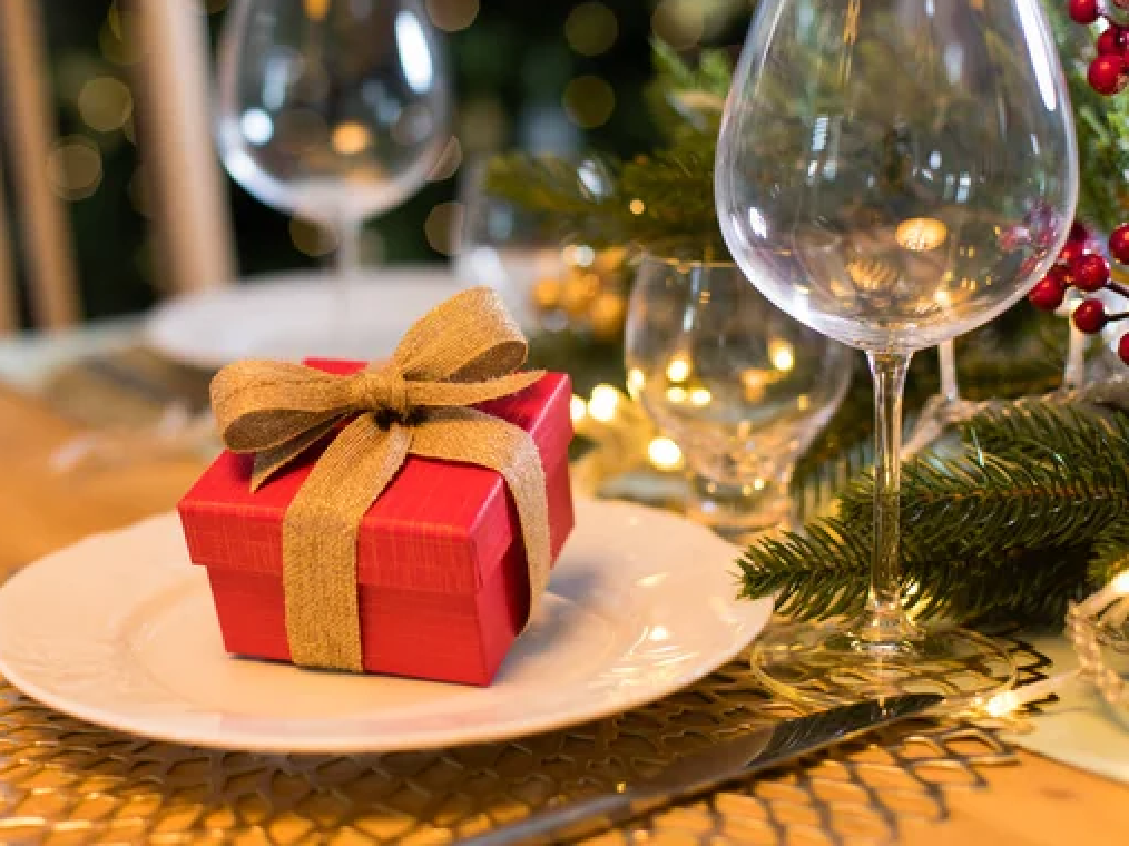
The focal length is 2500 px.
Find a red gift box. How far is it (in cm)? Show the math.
Location: (401, 548)
Opposite edges: (192, 562), (571, 526)
Size in pixels = √((571 - 192)² + (562 - 526)²) = 381 px
True size ≈ 12.4 cm
Depth = focal length · true size / size in pixels = 2500 · 12.4 / 381 = 81.4 cm
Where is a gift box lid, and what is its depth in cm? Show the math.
Location: (401, 522)
Opposite edges: (188, 539), (562, 468)
Size in pixels = √((562 - 188)² + (539 - 468)²) = 381 px
True size ≈ 12.3 cm
Depth = focal length · true size / size in pixels = 2500 · 12.3 / 381 = 80.7 cm
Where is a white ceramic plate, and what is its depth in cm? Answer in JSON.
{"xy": [203, 695], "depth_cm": 82.5}
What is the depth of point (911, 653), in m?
0.851
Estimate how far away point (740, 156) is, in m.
0.798
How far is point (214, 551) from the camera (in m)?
0.829
